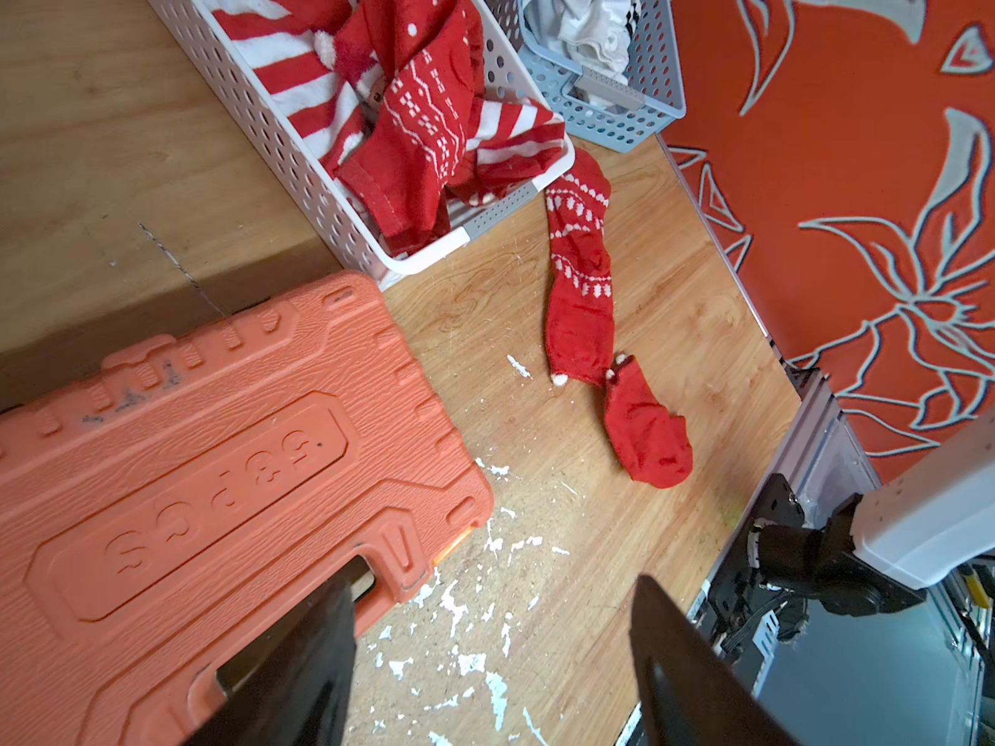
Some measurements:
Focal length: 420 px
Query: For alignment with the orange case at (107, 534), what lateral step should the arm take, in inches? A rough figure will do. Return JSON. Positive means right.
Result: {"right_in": -7}
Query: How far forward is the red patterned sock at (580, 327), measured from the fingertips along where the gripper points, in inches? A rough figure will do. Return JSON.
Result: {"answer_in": 13}
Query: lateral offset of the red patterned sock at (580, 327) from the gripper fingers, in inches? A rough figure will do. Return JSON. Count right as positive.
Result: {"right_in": 4}
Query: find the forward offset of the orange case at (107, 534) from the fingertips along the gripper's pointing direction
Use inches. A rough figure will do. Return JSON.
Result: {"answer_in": 3}
